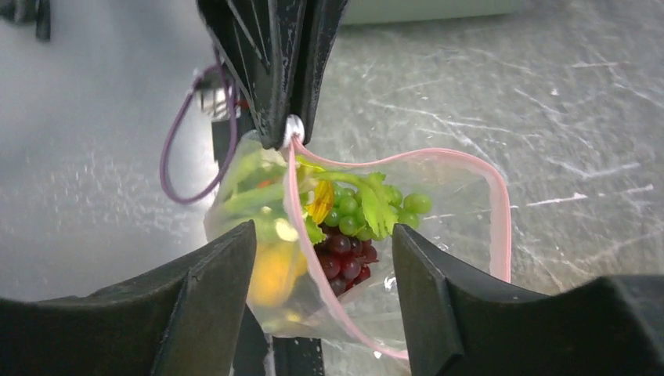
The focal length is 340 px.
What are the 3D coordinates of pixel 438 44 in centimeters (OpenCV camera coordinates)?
(17.0, -24.2, 57.6)

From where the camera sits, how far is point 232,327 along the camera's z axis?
0.381ft

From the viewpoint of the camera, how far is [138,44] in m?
0.55

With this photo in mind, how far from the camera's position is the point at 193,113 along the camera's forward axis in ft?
1.71

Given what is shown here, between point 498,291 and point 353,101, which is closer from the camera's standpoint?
point 498,291

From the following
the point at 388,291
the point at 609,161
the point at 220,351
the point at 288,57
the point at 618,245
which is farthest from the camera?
the point at 609,161

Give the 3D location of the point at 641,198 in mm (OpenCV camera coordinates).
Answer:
(472, 19, 523)

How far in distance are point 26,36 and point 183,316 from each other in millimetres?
711

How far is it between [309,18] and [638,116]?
0.66 meters

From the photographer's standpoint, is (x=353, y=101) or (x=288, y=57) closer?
(x=288, y=57)

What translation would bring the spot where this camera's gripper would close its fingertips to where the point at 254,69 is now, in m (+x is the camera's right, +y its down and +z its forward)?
(-0.033, -0.074, 0.010)

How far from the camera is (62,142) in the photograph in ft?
1.65

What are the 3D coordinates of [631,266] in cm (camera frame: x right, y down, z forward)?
(43.3, 11.8, 49.6)

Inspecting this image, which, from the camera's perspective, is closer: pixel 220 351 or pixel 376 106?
pixel 220 351

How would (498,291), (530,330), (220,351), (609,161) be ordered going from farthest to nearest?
(609,161), (220,351), (498,291), (530,330)

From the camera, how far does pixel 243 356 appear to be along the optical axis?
1.440 ft

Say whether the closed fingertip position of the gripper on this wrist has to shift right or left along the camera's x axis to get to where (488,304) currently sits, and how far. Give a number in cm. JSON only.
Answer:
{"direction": "right", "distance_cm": 3.1}

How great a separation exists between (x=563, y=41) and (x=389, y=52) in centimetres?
31.1

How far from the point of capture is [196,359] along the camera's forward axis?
0.282 ft

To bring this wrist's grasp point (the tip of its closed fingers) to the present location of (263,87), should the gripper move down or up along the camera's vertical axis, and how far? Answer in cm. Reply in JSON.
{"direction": "up", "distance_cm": 6.5}

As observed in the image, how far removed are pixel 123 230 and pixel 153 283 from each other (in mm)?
473

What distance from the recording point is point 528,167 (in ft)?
1.73

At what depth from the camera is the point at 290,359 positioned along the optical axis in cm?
44.3

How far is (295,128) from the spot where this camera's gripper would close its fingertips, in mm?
49

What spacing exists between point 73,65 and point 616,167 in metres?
0.88

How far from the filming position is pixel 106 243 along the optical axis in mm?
469

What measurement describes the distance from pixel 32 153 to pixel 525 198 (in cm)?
74.1
